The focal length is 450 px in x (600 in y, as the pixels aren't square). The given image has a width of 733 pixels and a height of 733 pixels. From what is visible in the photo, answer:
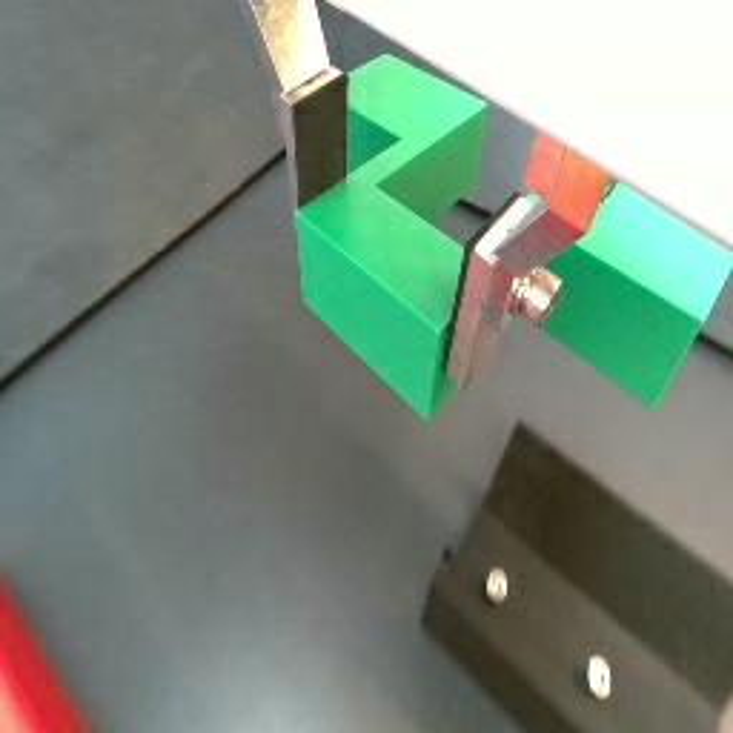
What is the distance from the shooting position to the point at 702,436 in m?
0.27

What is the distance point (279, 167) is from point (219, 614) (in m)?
0.30

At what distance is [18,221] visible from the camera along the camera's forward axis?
29.2cm

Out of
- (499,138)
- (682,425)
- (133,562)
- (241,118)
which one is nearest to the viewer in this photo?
(133,562)

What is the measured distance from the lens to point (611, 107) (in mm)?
63

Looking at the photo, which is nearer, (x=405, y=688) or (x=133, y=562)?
(x=405, y=688)

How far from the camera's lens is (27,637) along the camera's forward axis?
0.21 metres

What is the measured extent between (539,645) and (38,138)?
380 mm

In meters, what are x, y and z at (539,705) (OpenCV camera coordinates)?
(0.071, 0.098, 0.173)

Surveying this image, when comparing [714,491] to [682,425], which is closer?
[714,491]

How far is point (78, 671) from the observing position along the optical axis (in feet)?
0.69

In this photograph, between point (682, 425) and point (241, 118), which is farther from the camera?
point (241, 118)

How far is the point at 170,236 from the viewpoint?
1.146 ft

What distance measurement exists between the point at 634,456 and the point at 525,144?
7.64 inches

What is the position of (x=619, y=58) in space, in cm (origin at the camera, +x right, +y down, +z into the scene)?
(3.5, -3.1, 5.9)

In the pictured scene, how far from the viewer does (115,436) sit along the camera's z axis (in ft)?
0.90

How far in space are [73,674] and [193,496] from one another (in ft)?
0.27

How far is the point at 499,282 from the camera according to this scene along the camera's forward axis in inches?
4.48

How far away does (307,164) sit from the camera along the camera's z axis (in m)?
0.16

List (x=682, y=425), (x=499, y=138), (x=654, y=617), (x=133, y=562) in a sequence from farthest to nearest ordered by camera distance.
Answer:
1. (x=499, y=138)
2. (x=682, y=425)
3. (x=133, y=562)
4. (x=654, y=617)

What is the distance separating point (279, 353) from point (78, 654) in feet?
0.54

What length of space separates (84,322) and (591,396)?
0.35 m

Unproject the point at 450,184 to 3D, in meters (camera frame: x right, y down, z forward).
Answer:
(0.043, -0.065, 0.208)
